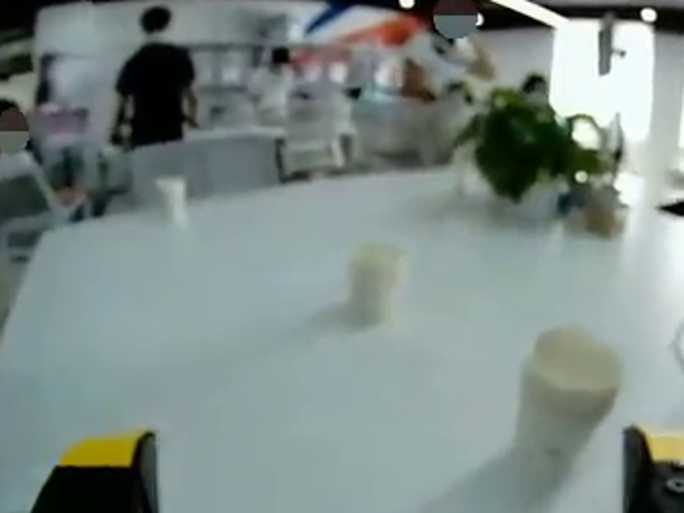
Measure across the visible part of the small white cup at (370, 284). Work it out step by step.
Actual span ≈ 6.7 cm
Opposite edges: (349, 284), (401, 284)
Span in the image = 401 - 349 = 52 px
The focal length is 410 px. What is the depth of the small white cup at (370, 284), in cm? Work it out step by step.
Distance from the camera = focal length · actual span / span in the image = 410 · 6.7 / 52 = 52.8 cm
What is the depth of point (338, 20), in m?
5.904
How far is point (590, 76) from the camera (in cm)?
537.8
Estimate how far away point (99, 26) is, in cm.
385.1
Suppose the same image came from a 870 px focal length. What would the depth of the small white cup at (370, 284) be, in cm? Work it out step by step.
Distance from the camera = focal length · actual span / span in the image = 870 · 6.7 / 52 = 112.1 cm
